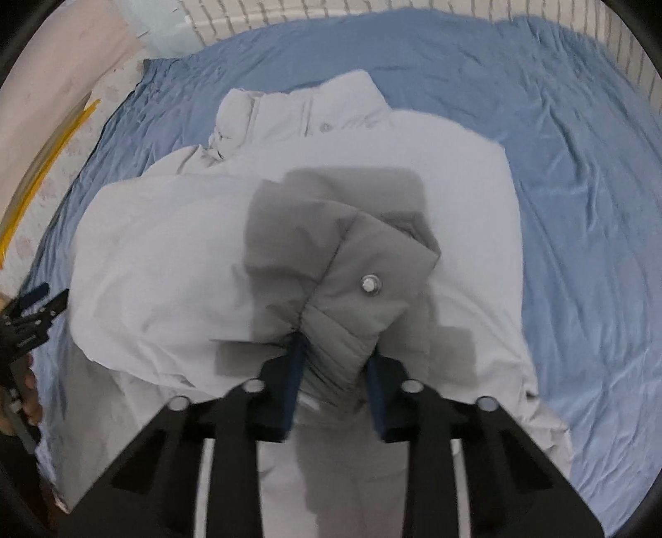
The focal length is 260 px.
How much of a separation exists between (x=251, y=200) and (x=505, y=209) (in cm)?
18.4

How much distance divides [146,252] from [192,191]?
0.05 meters

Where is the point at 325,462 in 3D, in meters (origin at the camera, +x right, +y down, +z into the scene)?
(-0.004, 0.112, 0.118)

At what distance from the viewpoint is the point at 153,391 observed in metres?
0.15

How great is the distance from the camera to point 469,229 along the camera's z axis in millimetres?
159

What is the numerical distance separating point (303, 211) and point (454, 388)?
0.13 m

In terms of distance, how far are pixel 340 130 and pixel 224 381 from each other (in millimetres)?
215

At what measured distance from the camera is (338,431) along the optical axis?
0.12 m

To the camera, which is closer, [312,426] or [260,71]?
[312,426]

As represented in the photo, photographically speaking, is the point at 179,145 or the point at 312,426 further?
the point at 179,145

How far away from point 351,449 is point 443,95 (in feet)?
1.33

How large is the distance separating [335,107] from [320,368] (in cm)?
24.0

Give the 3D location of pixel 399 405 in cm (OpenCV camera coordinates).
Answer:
(2.2, 4.3, 7.2)

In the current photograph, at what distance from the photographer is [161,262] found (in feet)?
0.38

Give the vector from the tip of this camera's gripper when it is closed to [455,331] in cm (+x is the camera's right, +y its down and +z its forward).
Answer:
(7.1, -0.1, 0.5)

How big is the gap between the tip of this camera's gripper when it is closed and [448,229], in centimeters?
10.7

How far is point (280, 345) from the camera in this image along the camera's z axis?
0.12 m

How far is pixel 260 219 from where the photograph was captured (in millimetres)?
116

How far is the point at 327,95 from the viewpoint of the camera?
0.23 meters

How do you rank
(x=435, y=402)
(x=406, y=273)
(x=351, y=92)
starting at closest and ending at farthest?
(x=435, y=402), (x=406, y=273), (x=351, y=92)

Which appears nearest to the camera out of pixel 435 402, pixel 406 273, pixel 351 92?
pixel 435 402

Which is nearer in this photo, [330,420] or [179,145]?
[330,420]

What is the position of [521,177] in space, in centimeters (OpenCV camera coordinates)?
(20.5, -10.2, 20.3)

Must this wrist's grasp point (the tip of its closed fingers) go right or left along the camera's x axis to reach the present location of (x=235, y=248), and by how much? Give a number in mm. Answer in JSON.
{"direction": "left", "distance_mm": 47}

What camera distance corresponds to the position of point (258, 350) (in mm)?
118

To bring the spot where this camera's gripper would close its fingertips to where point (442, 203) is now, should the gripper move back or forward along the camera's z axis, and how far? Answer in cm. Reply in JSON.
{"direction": "forward", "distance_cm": 3.9}

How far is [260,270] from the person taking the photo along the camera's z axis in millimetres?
112
